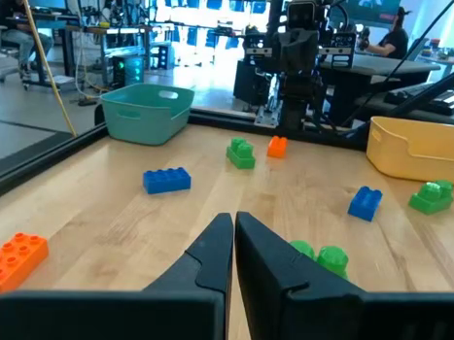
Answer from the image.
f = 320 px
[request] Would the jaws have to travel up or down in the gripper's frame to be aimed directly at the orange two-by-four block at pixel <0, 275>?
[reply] You'd move down.
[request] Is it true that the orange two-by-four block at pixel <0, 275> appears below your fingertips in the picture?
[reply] Yes.
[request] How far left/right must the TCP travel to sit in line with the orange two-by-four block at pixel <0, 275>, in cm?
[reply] 18.0 centimeters to the left, roughly.
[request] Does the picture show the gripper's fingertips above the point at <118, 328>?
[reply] Yes.
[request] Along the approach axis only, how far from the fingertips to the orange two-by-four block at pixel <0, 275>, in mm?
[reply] 118 millimeters from the fingertips.
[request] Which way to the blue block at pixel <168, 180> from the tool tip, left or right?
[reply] Left, no doubt.
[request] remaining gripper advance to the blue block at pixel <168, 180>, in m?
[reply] Roughly 0.323 meters.
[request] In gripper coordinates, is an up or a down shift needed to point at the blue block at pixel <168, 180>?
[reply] It's down.
